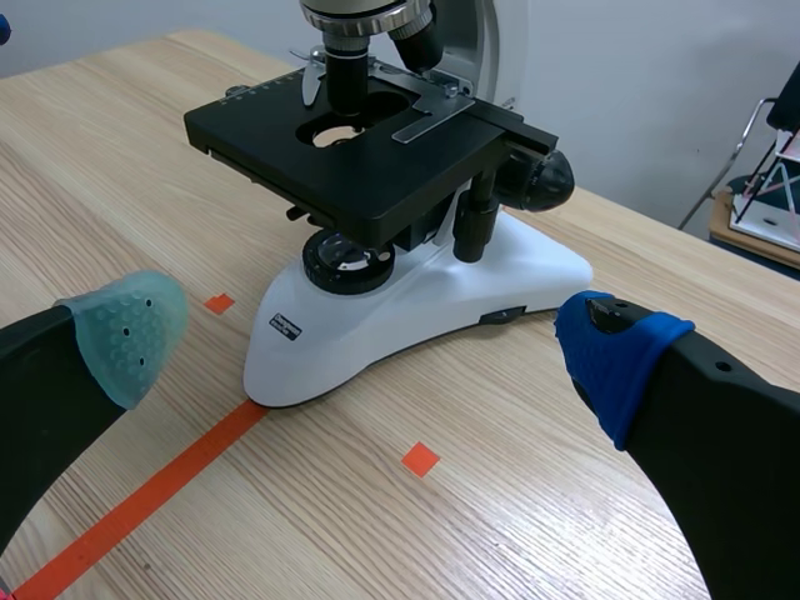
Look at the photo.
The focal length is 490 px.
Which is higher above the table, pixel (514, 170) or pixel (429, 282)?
pixel (514, 170)
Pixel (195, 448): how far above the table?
0 mm
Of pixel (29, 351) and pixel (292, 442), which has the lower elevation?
pixel (292, 442)
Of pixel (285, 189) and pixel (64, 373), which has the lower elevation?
pixel (285, 189)
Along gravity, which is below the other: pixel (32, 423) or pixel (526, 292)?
pixel (526, 292)
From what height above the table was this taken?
316 mm
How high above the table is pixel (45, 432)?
236 mm
